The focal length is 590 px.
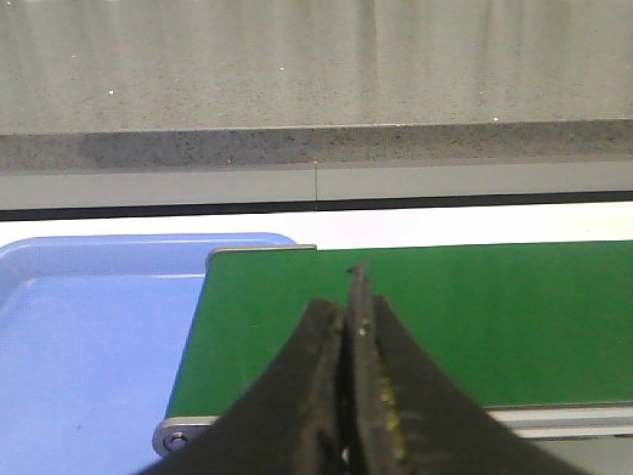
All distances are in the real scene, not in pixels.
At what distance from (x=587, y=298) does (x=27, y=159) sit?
0.502 metres

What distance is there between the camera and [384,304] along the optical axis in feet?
0.362

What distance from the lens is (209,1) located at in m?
1.085

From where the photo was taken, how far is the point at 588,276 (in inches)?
15.71

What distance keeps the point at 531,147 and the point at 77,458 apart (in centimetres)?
46.1

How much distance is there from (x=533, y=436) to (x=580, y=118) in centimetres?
37.0

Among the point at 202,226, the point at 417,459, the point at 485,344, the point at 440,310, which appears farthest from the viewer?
the point at 202,226

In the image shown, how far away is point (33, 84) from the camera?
0.686 meters

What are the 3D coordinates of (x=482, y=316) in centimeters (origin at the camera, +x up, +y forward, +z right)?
(-4.9, 36.8, 10.3)

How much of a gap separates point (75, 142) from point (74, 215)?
3.27 inches

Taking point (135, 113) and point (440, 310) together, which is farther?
point (135, 113)

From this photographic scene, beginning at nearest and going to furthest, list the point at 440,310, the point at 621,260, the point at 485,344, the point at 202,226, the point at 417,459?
the point at 417,459
the point at 485,344
the point at 440,310
the point at 621,260
the point at 202,226

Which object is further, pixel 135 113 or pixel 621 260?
pixel 135 113

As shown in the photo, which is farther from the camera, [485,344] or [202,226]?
[202,226]

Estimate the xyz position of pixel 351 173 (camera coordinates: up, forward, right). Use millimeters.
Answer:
(65, 594, 35)

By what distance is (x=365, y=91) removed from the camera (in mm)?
650

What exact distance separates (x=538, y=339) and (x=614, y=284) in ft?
0.272

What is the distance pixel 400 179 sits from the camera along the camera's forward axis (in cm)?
59.7

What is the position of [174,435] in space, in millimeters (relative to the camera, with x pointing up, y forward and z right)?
(-98, 311, -71)

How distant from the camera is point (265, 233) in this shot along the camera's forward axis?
1.711ft

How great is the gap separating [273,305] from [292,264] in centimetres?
4.5

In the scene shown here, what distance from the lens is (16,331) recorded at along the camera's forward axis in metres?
0.471

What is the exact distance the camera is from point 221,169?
58.9 cm
